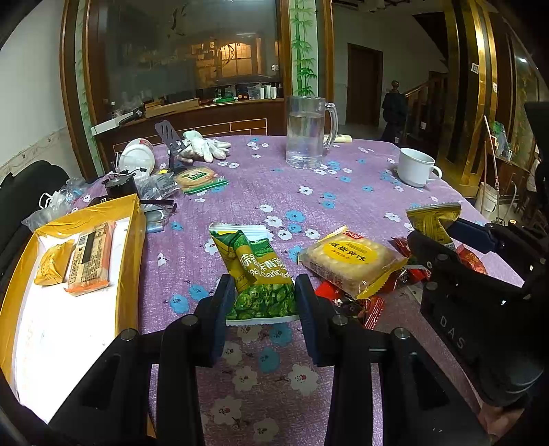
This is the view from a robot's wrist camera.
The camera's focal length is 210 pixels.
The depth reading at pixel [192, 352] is 6 centimeters.
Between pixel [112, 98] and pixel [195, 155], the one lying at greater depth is pixel [112, 98].
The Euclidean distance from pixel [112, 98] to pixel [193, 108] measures 73 centimeters.
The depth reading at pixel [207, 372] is 13 centimeters.
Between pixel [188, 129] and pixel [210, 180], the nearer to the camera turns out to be pixel [210, 180].
